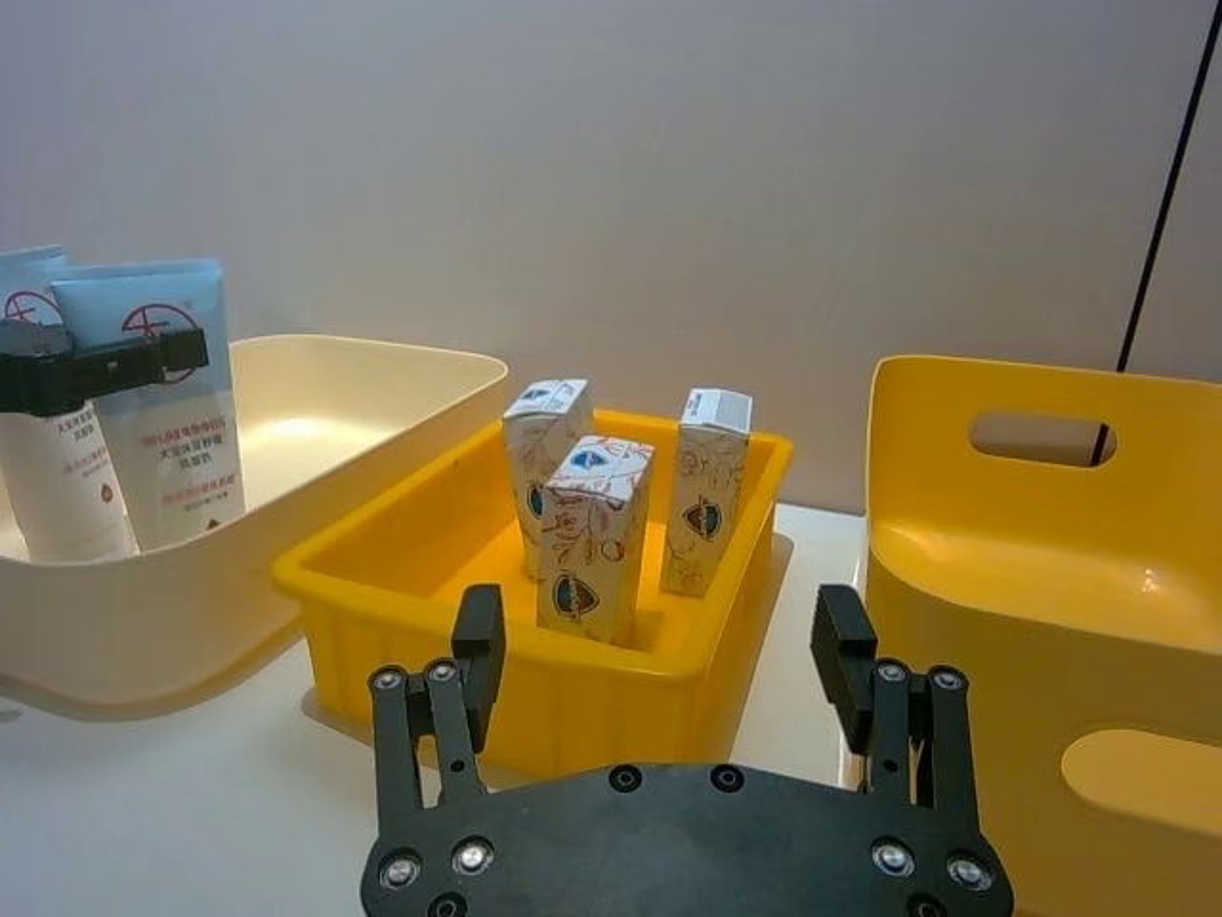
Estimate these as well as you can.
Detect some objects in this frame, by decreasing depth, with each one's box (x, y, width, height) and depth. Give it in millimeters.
- cream plastic bin: [0, 334, 506, 373], 638 mm
- yellow plastic bin: [867, 357, 355, 560], 420 mm
- small patterned box: [502, 380, 92, 199], 380 mm
- small patterned box: [661, 388, 91, 208], 370 mm
- yellow plastic bin: [275, 411, 517, 365], 363 mm
- small patterned box: [537, 436, 116, 210], 295 mm

